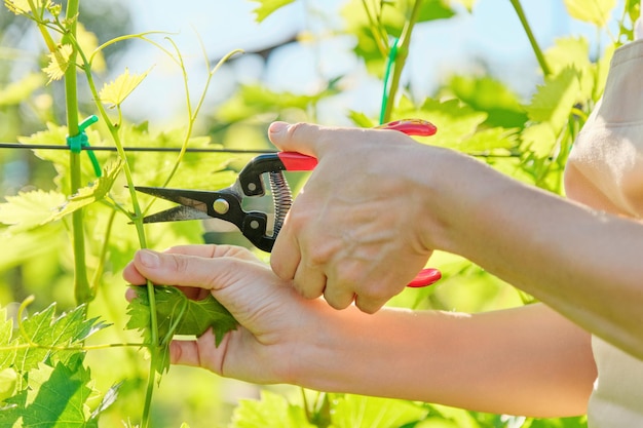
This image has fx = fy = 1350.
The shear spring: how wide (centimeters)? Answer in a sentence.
The shear spring has a width of 1.2 centimetres.
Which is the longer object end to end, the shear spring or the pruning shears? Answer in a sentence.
By real-world size, the winner out of the shear spring and the pruning shears is the pruning shears.
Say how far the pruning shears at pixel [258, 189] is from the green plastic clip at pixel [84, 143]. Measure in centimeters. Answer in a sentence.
The distance of the pruning shears at pixel [258, 189] from the green plastic clip at pixel [84, 143] is about 10.8 centimetres.
